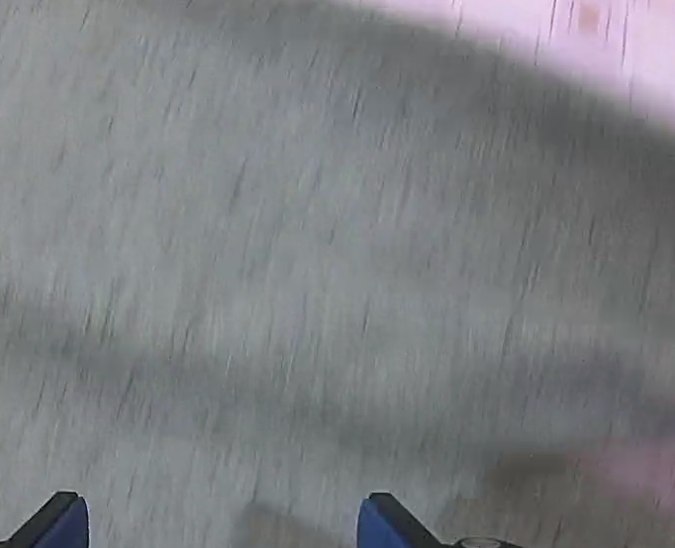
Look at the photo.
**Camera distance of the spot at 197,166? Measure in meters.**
0.268 meters.

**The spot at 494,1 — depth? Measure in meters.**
It's roughly 0.309 meters from the lens.

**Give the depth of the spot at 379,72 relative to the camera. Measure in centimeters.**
Looks like 28.9 centimeters.

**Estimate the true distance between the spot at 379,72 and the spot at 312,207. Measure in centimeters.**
The distance is about 6.7 centimeters.

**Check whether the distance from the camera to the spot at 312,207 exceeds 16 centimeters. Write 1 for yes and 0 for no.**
1

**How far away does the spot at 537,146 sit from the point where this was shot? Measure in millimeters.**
Approximately 277 millimeters.

